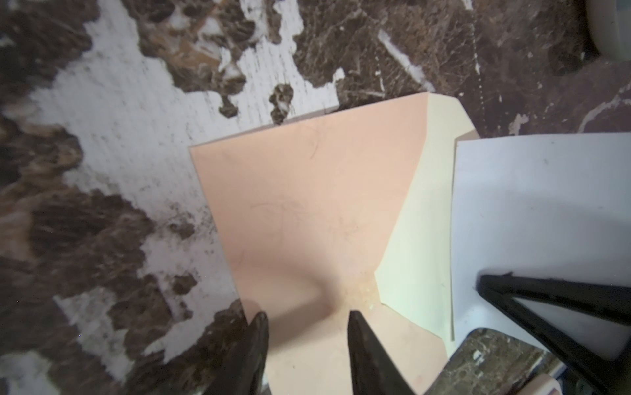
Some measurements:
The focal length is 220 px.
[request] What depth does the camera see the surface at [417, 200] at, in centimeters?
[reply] Approximately 11.7 cm.
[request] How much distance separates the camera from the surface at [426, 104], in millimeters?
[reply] Roughly 112 mm from the viewpoint.
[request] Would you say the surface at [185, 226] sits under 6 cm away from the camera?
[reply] nope
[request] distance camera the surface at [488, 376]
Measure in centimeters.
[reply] Roughly 17.2 cm.
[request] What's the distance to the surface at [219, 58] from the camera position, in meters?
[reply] 0.078 m.
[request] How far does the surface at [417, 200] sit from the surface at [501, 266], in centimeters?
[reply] 7.3 cm or so.
